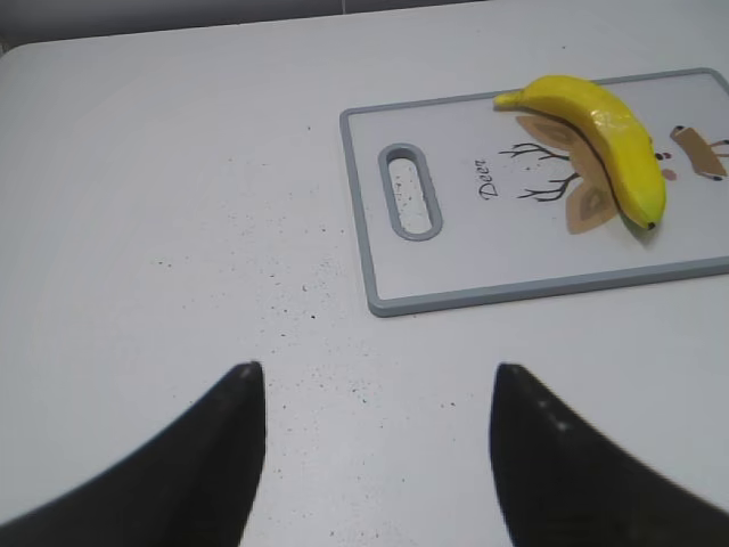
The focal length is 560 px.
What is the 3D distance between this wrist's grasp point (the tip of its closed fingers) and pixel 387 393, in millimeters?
245

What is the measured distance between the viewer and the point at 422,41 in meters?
0.597

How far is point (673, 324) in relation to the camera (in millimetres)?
379

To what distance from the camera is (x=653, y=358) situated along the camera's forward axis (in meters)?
0.365

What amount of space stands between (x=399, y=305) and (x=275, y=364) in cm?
9.4

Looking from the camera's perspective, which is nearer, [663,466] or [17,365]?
[663,466]

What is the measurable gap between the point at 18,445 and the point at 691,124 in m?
0.564

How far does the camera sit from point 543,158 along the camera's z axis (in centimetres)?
47.3

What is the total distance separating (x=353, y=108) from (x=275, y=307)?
22.6 cm

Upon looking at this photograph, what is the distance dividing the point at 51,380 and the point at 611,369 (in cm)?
36.6

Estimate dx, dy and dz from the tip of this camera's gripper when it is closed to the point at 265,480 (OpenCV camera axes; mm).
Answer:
(-62, 98, 209)

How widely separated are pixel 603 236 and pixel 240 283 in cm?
27.2

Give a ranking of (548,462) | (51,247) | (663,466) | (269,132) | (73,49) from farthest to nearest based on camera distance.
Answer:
(73,49) → (269,132) → (51,247) → (663,466) → (548,462)

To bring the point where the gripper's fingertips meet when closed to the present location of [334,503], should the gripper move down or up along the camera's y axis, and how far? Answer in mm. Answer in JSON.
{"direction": "down", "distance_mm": 108}

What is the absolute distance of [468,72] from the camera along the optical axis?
0.560 m

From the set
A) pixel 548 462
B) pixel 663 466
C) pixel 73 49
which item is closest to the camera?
pixel 548 462

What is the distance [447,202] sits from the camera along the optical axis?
1.478 feet

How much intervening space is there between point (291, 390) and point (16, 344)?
198 millimetres

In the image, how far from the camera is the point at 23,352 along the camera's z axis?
38.8 cm

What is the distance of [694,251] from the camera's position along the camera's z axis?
40.8 centimetres

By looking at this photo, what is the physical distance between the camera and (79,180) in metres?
0.490

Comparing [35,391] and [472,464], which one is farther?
[35,391]

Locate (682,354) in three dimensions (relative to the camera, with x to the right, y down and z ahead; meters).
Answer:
(0.203, 0.063, 0.365)

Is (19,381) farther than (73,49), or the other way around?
(73,49)

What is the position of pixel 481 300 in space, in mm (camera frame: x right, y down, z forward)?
(80, 30, 396)

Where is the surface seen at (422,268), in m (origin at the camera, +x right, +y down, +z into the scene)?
(0.039, 0.008, 0.412)

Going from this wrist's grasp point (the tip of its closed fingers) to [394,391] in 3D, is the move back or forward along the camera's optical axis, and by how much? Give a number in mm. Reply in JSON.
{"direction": "forward", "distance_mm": 239}
